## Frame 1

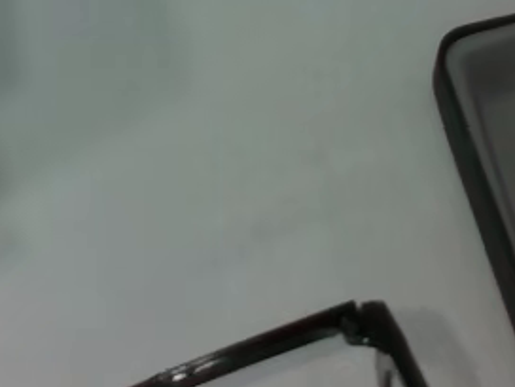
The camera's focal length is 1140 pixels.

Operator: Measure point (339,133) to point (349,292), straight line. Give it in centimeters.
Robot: 3.3 centimeters
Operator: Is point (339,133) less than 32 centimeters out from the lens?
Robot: yes
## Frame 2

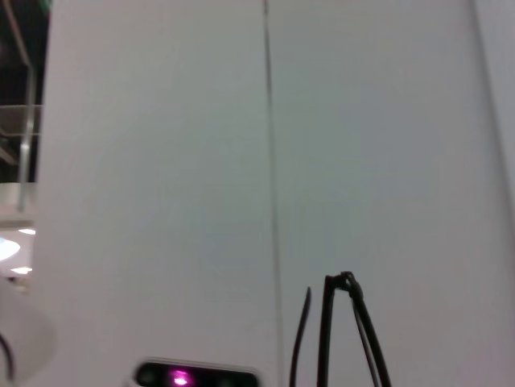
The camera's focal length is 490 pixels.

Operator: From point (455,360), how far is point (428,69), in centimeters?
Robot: 47.6 centimeters
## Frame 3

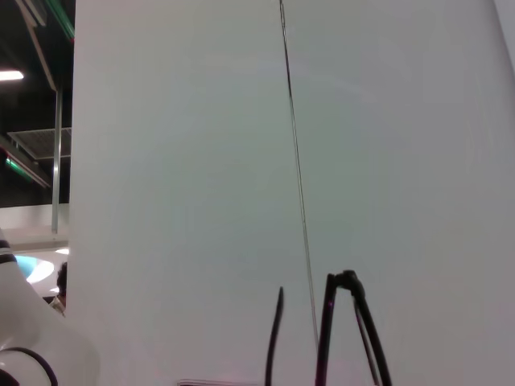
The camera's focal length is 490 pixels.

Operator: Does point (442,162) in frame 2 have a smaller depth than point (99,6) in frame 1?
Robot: no
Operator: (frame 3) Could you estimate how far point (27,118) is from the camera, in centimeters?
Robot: 366.6 centimeters
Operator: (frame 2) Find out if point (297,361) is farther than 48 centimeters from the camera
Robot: yes
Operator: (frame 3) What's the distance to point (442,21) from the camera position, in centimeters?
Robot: 85.7 centimeters
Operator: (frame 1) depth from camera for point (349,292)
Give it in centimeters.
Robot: 22.7 centimeters
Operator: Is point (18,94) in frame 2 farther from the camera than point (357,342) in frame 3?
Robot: yes
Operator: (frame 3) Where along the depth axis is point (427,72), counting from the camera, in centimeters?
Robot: 83.8 centimeters
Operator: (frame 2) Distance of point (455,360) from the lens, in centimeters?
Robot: 74.7 centimeters
